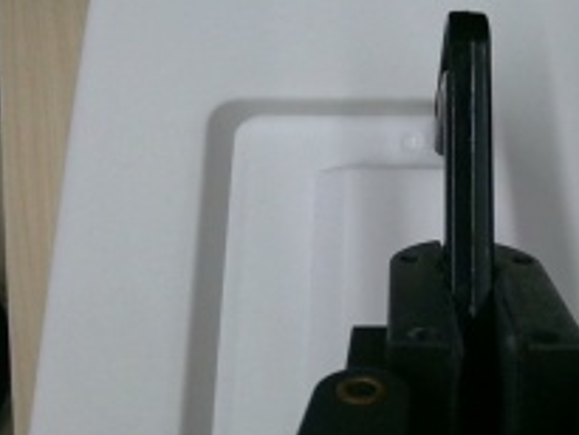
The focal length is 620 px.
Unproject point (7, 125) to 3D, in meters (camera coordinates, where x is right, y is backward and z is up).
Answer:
(-0.158, -0.386, 0.052)

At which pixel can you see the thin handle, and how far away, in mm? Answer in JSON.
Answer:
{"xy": [470, 120], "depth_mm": 94}

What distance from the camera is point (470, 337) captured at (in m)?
0.087

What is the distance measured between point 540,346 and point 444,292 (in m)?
0.021

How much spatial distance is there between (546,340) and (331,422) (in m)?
0.029

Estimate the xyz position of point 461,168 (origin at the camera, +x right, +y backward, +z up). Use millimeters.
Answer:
(27, -93, 8)

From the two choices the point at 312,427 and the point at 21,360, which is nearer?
the point at 312,427

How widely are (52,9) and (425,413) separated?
38.4 cm

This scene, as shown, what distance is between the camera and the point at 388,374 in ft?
0.241

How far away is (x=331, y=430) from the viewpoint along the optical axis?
65 mm

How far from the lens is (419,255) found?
113 millimetres

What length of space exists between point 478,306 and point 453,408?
19 millimetres

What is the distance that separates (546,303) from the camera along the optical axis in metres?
0.081

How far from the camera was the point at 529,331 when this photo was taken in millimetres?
74

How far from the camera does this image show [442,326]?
7.9 centimetres

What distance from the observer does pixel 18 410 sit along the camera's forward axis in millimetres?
349
